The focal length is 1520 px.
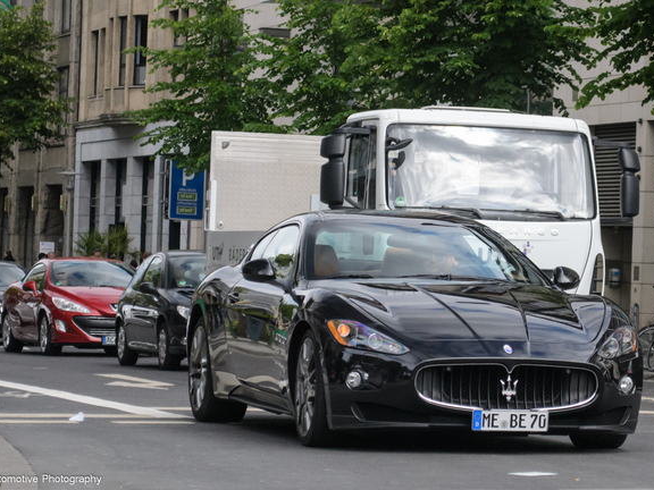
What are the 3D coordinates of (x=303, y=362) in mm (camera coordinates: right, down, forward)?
(-143, 723, 9330)

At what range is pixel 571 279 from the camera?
10252 mm

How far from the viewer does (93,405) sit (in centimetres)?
1288

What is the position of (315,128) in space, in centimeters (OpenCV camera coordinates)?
(-22, -217, 2830)

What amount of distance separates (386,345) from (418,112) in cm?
784

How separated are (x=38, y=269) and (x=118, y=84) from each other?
2803cm

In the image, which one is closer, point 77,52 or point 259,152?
point 259,152

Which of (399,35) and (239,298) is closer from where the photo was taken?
(239,298)

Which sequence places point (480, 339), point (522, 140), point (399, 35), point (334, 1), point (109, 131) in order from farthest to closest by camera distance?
point (109, 131), point (334, 1), point (399, 35), point (522, 140), point (480, 339)

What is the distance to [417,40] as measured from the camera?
23.2 metres

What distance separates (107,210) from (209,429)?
43722 mm

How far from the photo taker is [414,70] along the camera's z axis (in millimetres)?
22974

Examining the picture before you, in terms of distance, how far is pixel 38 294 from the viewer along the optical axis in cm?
2413

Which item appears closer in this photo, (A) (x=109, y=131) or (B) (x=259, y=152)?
(B) (x=259, y=152)

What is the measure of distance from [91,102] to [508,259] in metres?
45.4

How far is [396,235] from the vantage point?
1017cm

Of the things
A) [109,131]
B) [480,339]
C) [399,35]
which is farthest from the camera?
[109,131]

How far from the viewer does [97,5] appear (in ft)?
180

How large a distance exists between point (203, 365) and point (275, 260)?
1.24 meters

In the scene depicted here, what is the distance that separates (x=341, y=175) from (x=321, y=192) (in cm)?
45

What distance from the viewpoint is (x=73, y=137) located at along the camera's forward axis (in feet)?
184

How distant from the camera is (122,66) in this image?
52.3m

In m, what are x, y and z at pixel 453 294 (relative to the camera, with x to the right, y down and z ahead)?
(0.78, 0.30, 9.34)
